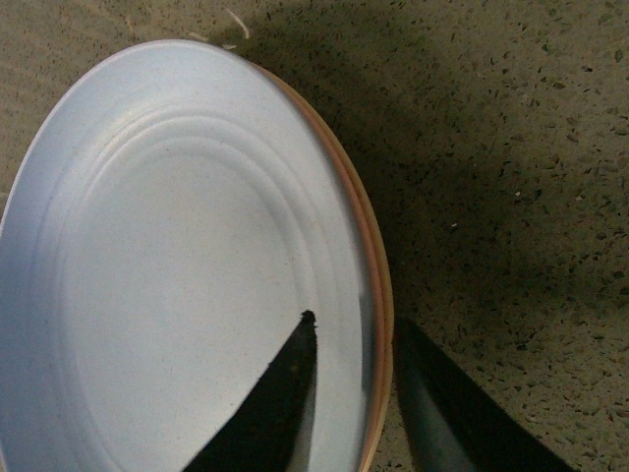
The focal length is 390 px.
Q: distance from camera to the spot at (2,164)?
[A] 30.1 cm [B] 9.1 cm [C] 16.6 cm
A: A
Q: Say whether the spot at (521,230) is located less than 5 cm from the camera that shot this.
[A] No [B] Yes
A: A
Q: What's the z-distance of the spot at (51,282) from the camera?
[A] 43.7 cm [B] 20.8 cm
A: B
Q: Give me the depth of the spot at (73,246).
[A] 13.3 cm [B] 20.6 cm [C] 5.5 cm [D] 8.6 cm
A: B
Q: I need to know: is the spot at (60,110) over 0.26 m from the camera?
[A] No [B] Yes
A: A
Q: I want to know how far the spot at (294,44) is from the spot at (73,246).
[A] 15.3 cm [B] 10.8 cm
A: A
